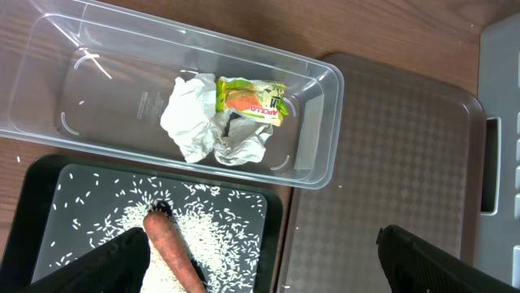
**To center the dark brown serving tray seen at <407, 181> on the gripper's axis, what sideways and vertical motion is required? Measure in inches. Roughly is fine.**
right by 9 and down by 6

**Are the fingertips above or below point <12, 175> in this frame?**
below

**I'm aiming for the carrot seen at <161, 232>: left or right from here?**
left

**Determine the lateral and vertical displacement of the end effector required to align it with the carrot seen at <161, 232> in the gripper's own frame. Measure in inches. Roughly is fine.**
left by 4 and down by 6

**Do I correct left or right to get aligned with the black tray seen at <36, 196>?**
left

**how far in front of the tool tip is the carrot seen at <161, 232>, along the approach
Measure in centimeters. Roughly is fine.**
15

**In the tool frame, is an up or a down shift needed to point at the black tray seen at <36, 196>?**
down

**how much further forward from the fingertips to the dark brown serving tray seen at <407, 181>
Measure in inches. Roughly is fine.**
10

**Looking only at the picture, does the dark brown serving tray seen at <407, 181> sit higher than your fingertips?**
yes

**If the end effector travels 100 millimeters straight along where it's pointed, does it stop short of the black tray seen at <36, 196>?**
yes

